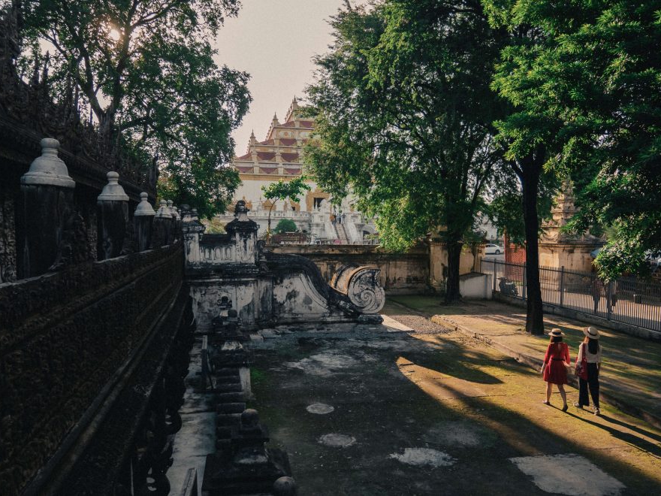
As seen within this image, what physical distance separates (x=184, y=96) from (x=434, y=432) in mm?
14988

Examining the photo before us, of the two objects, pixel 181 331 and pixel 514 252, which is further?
pixel 514 252

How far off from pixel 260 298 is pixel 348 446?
7.14 m

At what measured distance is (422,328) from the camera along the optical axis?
42.7 feet

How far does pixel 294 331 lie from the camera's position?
1213 centimetres

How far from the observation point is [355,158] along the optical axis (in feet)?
55.5

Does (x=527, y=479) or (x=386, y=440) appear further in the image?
(x=386, y=440)

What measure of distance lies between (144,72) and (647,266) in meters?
16.1

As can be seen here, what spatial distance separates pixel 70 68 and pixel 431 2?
12150 mm

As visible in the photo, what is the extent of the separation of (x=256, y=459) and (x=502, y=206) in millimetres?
15413

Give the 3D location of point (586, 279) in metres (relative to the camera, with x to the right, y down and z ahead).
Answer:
(8.15, 1.02, 13.97)

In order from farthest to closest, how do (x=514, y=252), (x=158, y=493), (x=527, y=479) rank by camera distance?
(x=514, y=252), (x=527, y=479), (x=158, y=493)

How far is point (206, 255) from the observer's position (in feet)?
38.4

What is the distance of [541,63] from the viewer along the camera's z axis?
23.7ft

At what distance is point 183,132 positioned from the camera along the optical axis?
54.9 ft

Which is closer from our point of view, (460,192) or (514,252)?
(460,192)

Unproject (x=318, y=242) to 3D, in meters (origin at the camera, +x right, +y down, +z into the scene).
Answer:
(-0.97, -0.48, 37.53)

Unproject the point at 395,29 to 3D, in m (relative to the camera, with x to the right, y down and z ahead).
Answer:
(1.86, -6.22, 12.61)

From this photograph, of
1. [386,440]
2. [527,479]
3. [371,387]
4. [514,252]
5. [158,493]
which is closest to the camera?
[158,493]

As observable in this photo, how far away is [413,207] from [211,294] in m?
7.70

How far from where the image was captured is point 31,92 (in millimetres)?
3221

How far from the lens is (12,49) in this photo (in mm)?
3534

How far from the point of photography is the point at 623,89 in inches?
242
